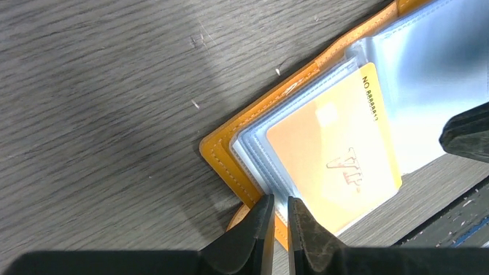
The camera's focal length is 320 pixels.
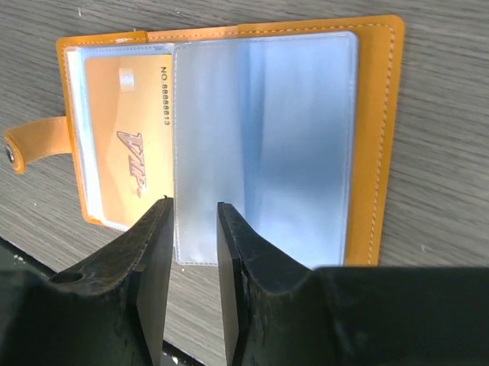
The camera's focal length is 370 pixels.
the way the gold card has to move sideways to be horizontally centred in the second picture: right.
